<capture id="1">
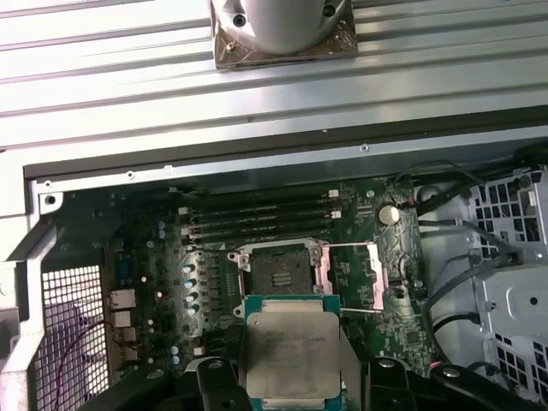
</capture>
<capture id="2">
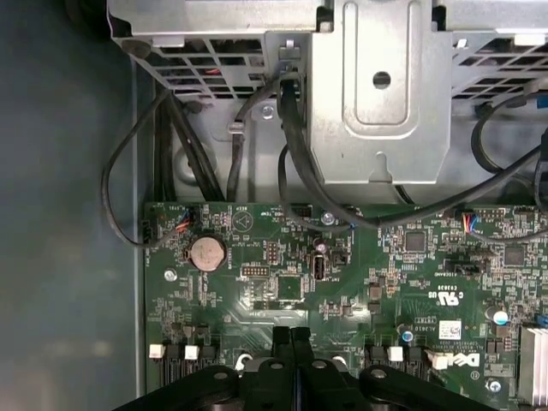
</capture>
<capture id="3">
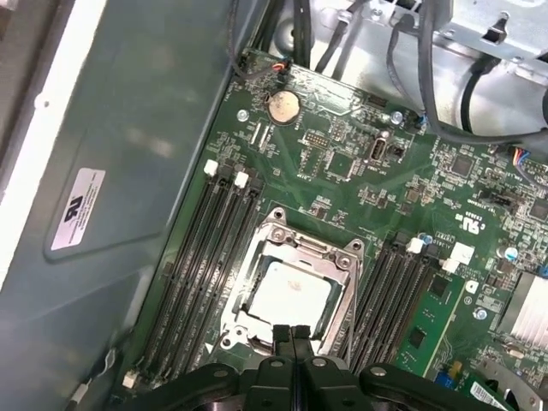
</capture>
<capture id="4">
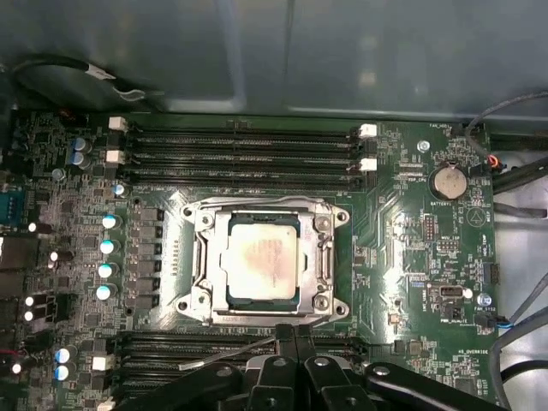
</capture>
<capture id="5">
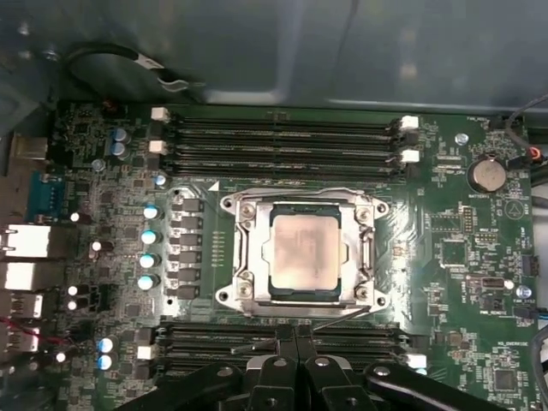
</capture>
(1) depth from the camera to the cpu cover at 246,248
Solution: ~200 millimetres
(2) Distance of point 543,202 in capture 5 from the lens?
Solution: ~224 millimetres
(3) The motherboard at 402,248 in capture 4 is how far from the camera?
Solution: ~207 millimetres
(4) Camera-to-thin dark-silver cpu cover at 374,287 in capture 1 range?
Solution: ~294 millimetres
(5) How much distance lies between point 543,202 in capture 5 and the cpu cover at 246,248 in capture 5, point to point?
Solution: ~199 millimetres
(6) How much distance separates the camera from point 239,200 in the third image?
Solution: ~223 millimetres
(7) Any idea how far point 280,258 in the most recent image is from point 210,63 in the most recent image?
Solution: ~114 millimetres
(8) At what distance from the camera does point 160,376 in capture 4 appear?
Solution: ~189 millimetres
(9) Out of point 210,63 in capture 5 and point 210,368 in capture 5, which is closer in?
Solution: point 210,368 in capture 5
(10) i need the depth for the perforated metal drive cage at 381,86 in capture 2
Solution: ~117 millimetres
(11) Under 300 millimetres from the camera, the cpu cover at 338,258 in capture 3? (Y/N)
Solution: Y
